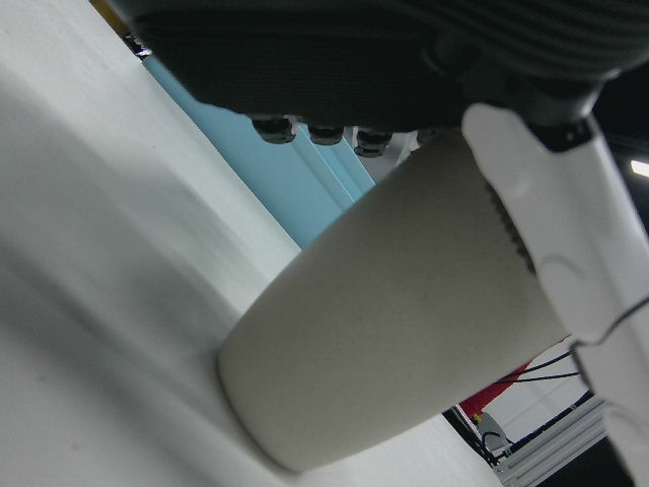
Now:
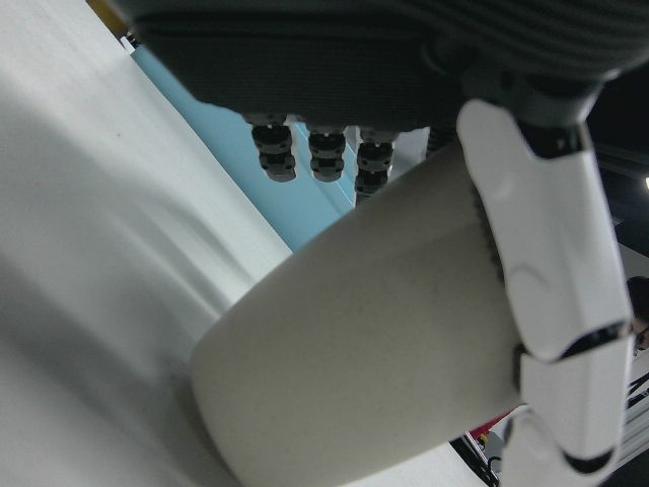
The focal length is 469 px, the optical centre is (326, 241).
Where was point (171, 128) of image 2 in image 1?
[185, 134]
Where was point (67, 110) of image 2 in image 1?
[109, 128]
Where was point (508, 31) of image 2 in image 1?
on the gripper
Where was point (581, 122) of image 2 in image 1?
on the gripper
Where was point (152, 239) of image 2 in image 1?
[191, 244]
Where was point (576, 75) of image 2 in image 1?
on the gripper
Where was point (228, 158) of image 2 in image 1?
[235, 159]
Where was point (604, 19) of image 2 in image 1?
on the gripper
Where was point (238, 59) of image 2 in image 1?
on the gripper
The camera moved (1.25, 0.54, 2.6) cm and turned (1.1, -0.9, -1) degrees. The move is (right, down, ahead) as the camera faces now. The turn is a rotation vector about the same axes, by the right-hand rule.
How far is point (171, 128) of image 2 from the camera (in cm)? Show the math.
Match in image 1: (185, 134)
Lens distortion: small
Corrected for the turn = (185, 134) rotated by (-1.1, 0.9, 1) degrees = (195, 142)
Shift in x = 195 − 171 = 24 px
Pixels from centre = 195 − 326 = -131 px
Depth = (focal length × move right − pixels from centre × move ahead) ÷ shift = (469 × 1.25 − (-131) × 2.6) ÷ 24 = (586.25 − (-340.6)) ÷ 24 = 926.85 ÷ 24 = 38.6 cm
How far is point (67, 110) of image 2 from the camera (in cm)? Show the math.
Match in image 1: (109, 128)
Lens distortion: small
Corrected for the turn = (109, 128) rotated by (-1.1, 0.9, 1) degrees = (121, 135)
Shift in x = 121 − 67 = 54 px
Pixels from centre = 121 − 326 = -205 px
Depth = (focal length × move right − pixels from centre × move ahead) ÷ shift = (469 × 1.25 − (-205) × 2.6) ÷ 54 = (586.25 − (-533)) ÷ 54 = 1119.25 ÷ 54 = 20.7 cm
